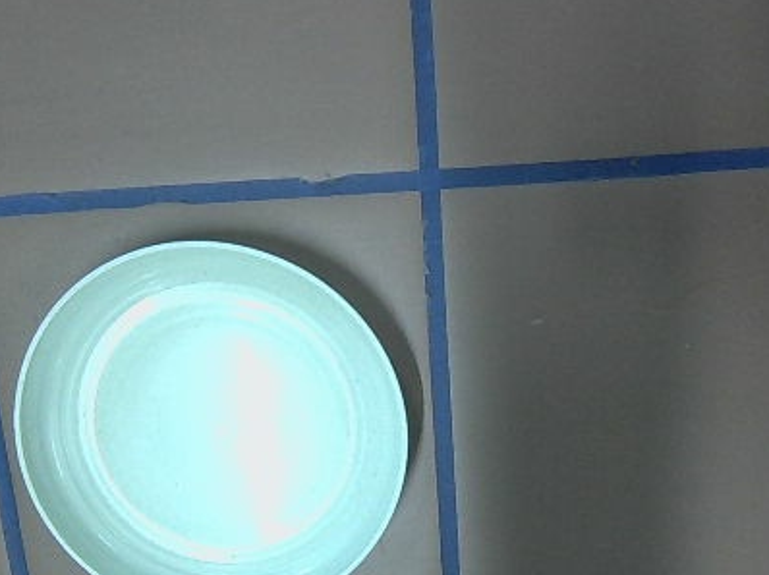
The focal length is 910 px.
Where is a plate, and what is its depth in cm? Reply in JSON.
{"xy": [211, 410], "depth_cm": 46.6}
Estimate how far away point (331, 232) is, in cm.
44.8
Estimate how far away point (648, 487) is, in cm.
47.6
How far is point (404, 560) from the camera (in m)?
0.490
